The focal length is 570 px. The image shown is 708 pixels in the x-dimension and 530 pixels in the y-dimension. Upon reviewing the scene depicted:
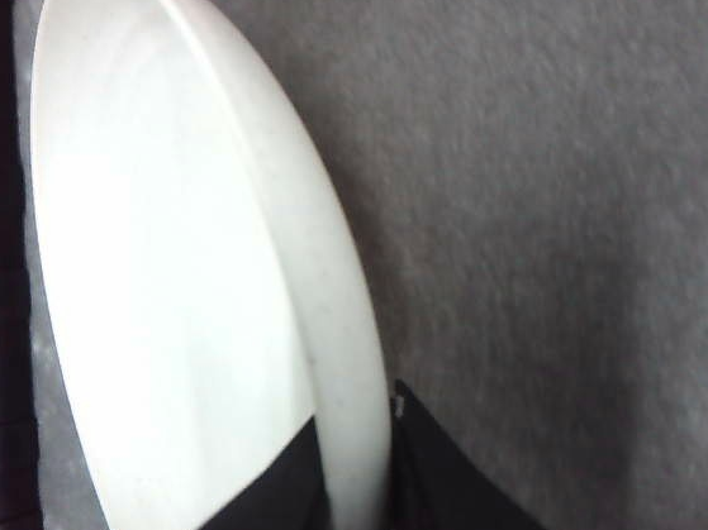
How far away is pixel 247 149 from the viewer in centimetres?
8.2

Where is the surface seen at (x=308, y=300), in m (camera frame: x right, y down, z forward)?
(-0.006, 0.005, 0.079)

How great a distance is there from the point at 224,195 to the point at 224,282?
0.030m

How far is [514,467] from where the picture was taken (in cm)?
14.9

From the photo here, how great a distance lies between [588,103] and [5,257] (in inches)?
10.52

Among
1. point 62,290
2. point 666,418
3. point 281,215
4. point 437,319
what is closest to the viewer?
point 281,215

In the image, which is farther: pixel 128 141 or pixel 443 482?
pixel 128 141

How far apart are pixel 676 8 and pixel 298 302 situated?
0.104 metres

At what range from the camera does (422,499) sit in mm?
82

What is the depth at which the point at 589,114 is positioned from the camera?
0.429ft

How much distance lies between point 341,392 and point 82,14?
0.451ft

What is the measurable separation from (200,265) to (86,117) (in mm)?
66

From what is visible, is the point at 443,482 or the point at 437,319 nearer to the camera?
the point at 443,482

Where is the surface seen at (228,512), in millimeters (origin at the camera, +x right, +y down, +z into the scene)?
(-17, 33, 78)

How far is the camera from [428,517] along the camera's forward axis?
7.7cm

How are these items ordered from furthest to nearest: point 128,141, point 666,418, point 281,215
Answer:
1. point 128,141
2. point 666,418
3. point 281,215

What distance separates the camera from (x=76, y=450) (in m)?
0.283

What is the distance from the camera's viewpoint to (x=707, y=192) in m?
0.118

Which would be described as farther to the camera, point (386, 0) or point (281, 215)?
point (386, 0)

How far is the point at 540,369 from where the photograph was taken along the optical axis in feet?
0.468

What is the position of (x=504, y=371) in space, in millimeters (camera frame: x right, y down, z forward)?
(39, 28, 148)

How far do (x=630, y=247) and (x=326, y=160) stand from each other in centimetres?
9.0

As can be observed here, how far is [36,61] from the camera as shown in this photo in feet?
0.614
